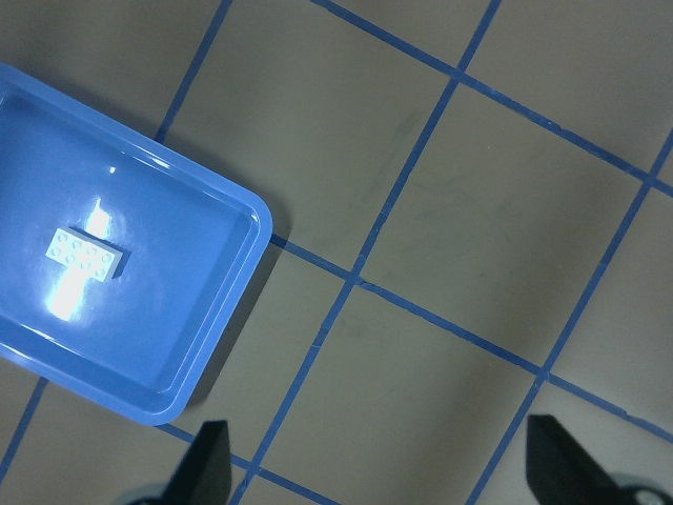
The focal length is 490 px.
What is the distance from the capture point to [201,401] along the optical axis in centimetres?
53.7

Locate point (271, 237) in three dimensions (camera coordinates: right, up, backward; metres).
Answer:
(-0.071, 0.016, -0.522)

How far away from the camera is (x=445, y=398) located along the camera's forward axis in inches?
21.39

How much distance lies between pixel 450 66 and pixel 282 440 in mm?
442

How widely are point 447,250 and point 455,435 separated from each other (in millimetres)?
208

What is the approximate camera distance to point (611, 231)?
530mm

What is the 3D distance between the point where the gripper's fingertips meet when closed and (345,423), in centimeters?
40.6

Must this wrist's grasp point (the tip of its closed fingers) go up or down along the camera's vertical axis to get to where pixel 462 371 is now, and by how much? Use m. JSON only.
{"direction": "down", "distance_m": 0.074}

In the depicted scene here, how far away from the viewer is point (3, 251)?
1.698 feet

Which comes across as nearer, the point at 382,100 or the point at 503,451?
the point at 382,100

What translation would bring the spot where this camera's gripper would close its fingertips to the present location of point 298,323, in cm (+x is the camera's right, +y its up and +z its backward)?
(-5.6, -1.9, -37.1)

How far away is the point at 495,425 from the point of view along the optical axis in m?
0.55

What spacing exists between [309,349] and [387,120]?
0.26 metres

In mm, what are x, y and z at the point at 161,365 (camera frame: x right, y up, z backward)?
(-193, -123, -532)

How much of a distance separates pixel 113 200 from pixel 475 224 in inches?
15.18

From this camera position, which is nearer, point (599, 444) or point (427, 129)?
point (427, 129)

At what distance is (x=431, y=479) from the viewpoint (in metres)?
0.55

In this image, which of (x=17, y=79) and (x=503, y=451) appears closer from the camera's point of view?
(x=17, y=79)

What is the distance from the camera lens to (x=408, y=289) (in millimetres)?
531

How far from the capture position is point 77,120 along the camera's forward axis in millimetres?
501

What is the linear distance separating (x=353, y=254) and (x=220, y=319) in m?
0.15

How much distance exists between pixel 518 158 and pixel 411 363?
249mm

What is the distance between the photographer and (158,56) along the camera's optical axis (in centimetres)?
50.2

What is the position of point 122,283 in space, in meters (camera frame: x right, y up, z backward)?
(-0.231, -0.033, -0.523)

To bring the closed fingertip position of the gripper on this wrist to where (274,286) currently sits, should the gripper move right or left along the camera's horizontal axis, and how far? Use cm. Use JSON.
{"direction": "left", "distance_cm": 8.0}
